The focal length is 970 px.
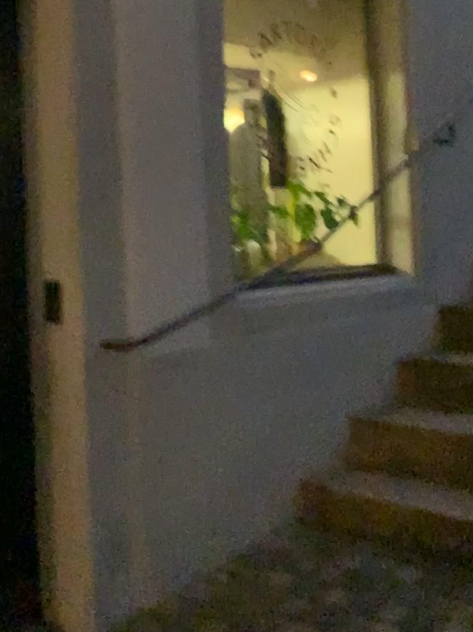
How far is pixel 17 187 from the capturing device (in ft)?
9.15

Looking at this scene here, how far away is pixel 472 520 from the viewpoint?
292cm

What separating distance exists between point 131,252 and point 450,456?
52.5 inches

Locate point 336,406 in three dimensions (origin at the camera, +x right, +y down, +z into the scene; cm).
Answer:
(36, 32, 354)

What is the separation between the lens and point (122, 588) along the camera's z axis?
2835 mm

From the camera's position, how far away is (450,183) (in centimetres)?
406

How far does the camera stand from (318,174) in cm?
401

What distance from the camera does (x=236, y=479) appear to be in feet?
10.3

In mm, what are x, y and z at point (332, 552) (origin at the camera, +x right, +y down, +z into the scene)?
(302, 740, 3140)

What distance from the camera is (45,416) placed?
2.79 metres

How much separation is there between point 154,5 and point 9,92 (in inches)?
19.7

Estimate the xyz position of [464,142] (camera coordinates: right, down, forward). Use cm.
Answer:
(99, -75, 412)

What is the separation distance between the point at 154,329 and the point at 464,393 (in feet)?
4.43

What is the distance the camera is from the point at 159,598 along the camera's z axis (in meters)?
2.92

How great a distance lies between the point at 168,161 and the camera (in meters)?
2.87
